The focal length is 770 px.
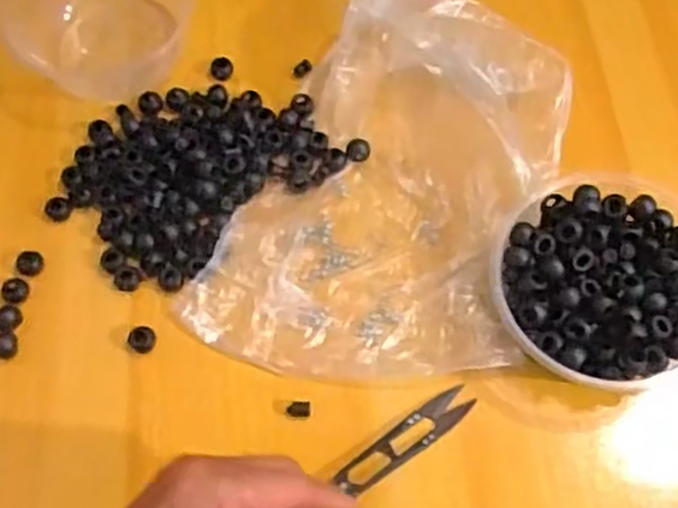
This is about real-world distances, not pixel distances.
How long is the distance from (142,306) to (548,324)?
0.269 meters

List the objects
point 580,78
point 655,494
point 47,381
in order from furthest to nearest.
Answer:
point 580,78
point 47,381
point 655,494

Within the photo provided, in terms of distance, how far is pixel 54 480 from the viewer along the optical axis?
48.7cm

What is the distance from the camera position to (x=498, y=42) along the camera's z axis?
570mm

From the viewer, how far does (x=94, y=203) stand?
0.560 m

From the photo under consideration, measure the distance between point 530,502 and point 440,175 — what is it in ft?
0.753

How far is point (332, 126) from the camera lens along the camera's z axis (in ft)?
1.880

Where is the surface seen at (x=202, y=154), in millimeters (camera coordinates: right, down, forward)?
(-96, -71, 555)

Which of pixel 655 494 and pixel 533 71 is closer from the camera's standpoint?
pixel 655 494

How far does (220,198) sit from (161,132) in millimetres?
77

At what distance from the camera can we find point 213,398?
0.504 m

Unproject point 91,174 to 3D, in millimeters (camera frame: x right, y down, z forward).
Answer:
(-178, -57, 567)

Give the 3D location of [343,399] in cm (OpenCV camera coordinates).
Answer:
(0.3, 9.4, 49.9)

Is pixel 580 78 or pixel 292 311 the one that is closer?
pixel 292 311

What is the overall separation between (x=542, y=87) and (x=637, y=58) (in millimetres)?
100

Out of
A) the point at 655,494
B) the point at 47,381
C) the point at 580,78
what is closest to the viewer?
the point at 655,494

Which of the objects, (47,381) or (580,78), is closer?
(47,381)

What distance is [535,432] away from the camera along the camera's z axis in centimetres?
48.5

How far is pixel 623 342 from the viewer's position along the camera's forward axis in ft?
1.510

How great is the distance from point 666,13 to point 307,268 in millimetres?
358

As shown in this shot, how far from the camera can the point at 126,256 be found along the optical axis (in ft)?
1.769

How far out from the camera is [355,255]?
540 millimetres

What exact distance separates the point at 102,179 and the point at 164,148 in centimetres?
4.9
